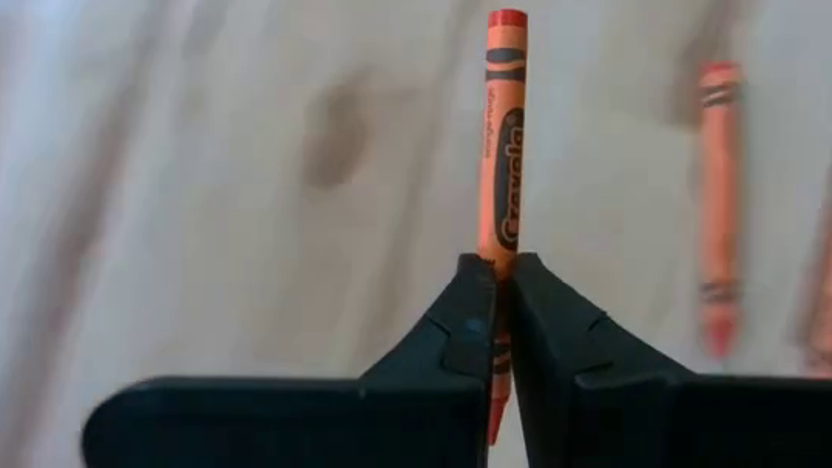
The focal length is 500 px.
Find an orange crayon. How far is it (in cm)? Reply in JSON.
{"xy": [720, 79], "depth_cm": 15.8}
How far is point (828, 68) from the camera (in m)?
0.16
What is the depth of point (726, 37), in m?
0.16
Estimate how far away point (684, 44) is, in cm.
15.9
